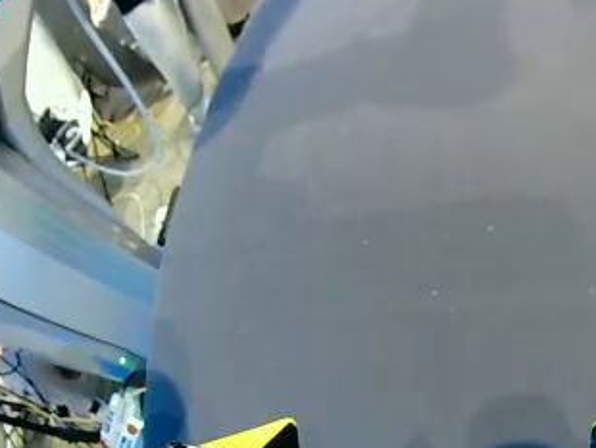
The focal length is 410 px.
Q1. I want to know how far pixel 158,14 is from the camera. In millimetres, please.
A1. 1405 millimeters

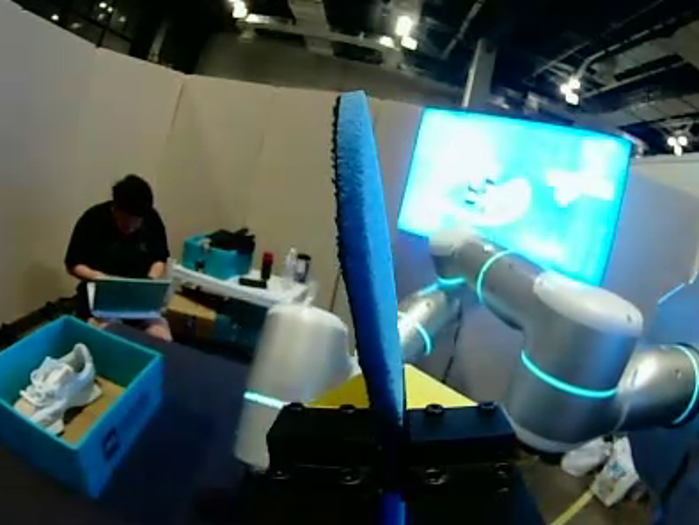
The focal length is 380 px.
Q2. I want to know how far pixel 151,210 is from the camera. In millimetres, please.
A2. 1848 millimeters

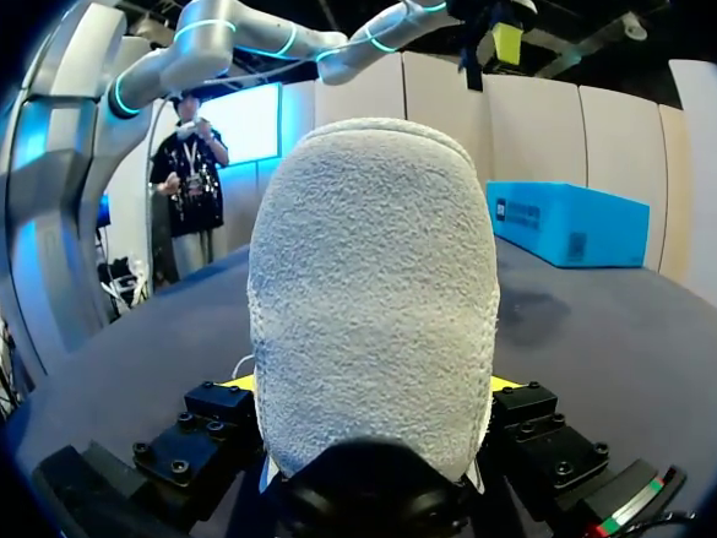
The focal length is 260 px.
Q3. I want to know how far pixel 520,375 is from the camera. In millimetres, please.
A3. 136 millimeters

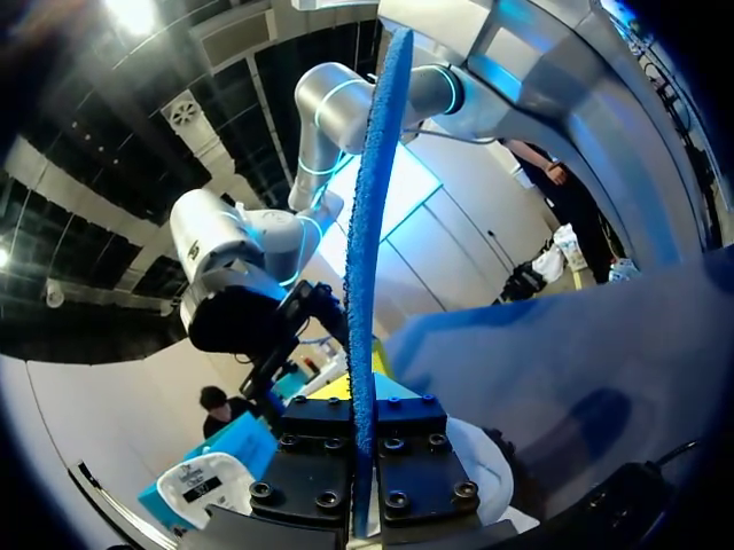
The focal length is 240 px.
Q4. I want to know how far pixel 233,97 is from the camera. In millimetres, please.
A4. 2725 millimeters

